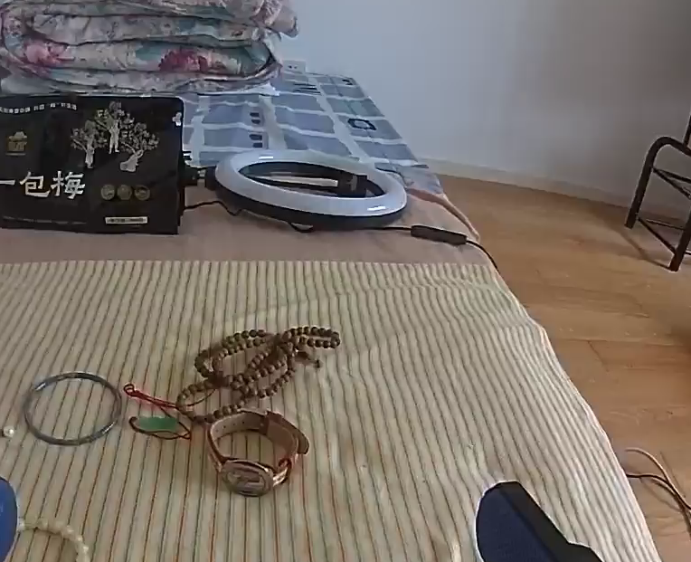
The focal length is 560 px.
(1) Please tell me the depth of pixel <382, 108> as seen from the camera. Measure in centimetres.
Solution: Roughly 183.1 centimetres from the viewpoint.
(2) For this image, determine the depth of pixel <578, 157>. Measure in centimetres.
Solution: I'd say 201.4 centimetres.
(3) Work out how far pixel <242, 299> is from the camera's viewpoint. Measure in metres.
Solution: That's 0.496 metres.
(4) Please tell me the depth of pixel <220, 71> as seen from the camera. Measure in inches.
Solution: Close to 49.1 inches.
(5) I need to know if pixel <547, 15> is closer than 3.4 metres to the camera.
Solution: Yes
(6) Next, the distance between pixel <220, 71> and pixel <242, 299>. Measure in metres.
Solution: It comes to 0.935 metres.
